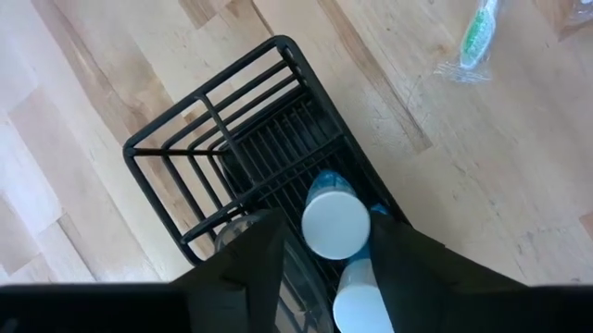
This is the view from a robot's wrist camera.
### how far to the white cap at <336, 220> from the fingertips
1.4 centimetres

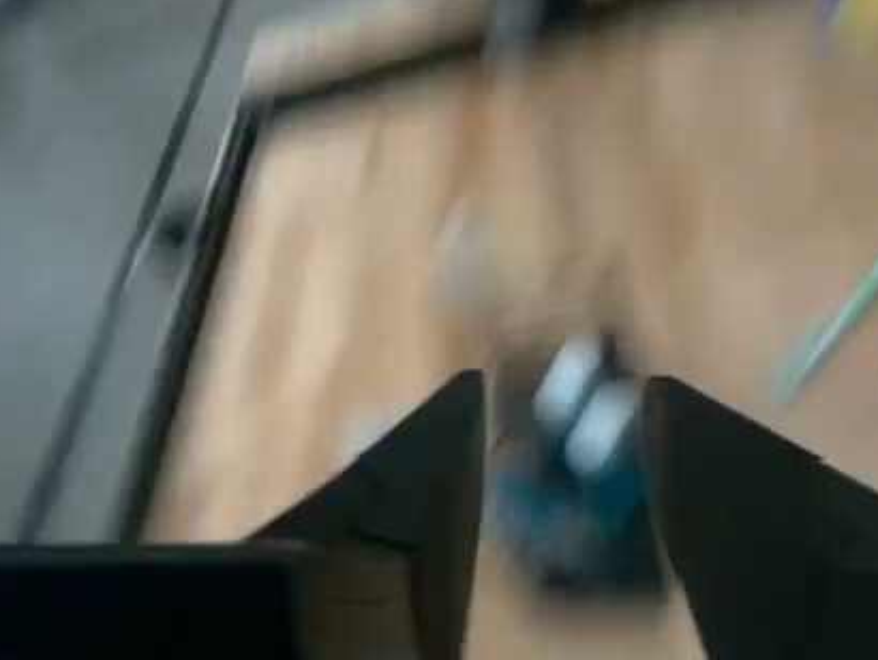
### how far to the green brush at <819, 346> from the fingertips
38.2 centimetres

